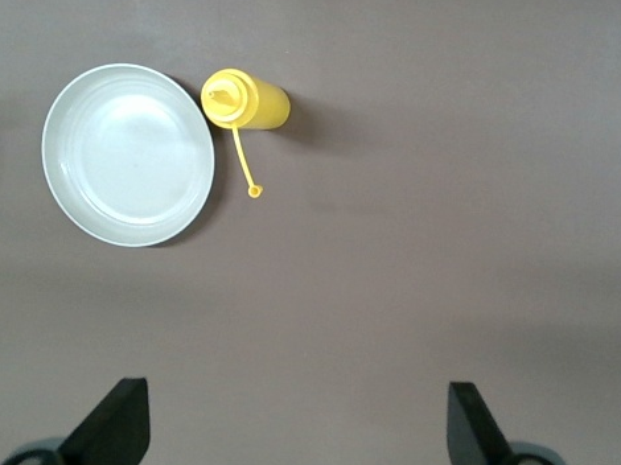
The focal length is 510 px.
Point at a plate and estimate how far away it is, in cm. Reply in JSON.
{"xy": [128, 157], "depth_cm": 57.4}
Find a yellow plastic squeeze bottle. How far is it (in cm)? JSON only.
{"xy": [237, 99], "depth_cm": 40.7}
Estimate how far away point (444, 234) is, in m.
0.548
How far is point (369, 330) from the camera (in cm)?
57.4
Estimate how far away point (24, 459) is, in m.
0.107
